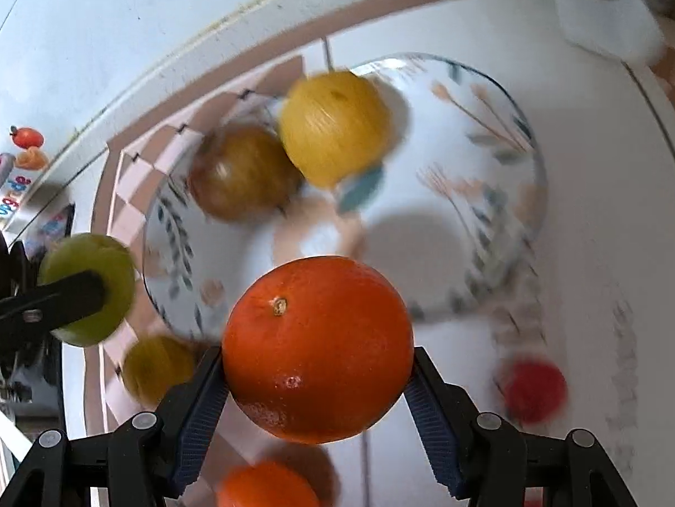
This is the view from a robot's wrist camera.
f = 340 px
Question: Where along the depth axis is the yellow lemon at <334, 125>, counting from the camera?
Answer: Depth: 155 mm.

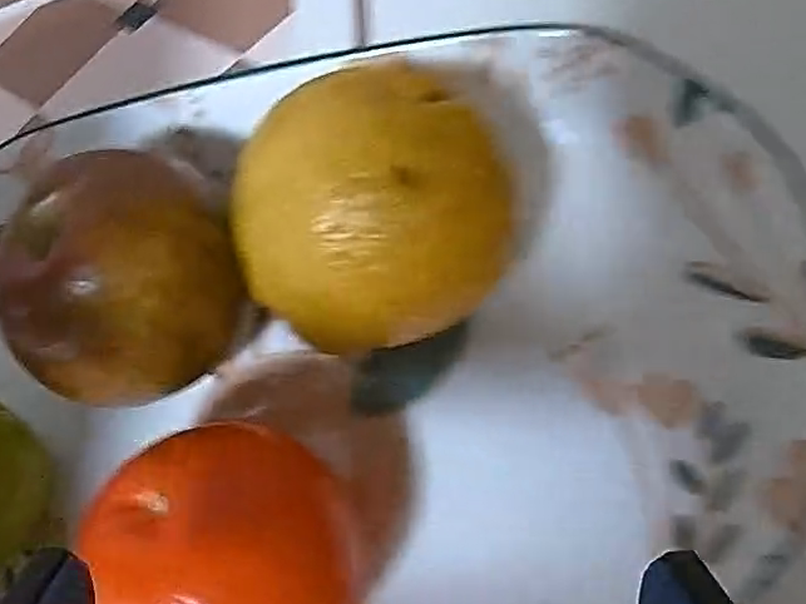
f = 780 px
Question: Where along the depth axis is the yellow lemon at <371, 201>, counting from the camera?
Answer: Depth: 142 mm.

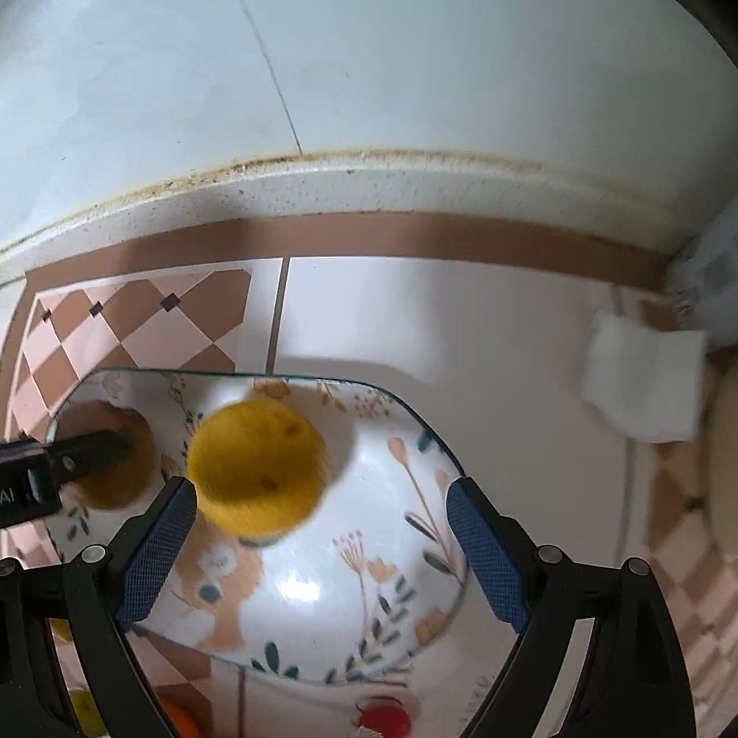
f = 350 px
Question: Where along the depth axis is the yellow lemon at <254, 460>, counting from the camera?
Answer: Depth: 130 mm.

